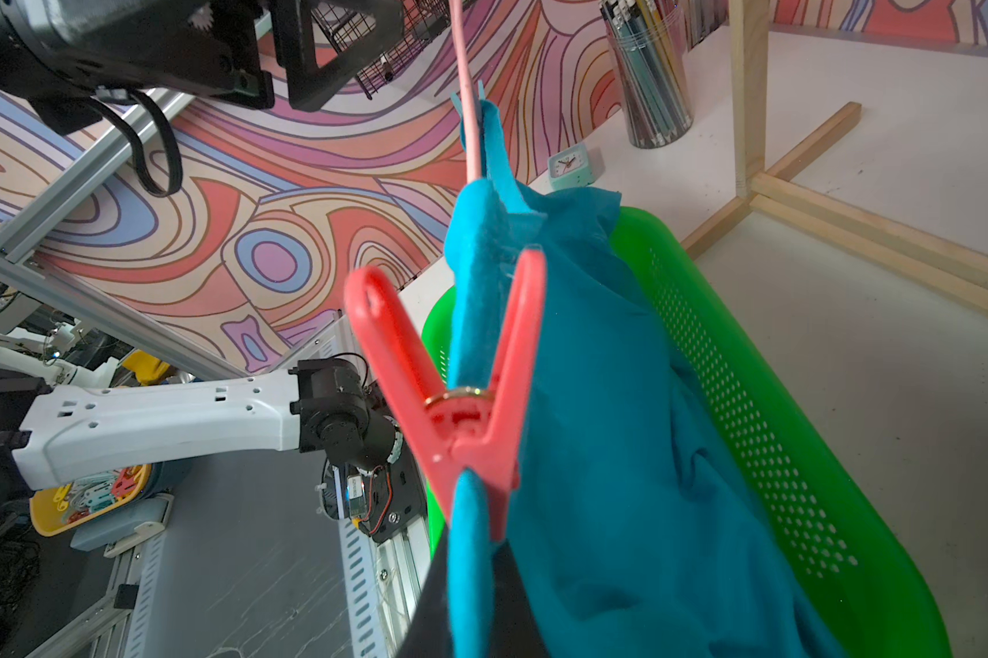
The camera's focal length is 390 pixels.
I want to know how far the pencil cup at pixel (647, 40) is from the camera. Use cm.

about 44.6 cm

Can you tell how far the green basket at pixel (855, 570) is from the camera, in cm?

about 20.1 cm

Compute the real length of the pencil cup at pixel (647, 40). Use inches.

about 6.0 in

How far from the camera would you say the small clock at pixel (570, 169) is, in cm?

about 57.0 cm

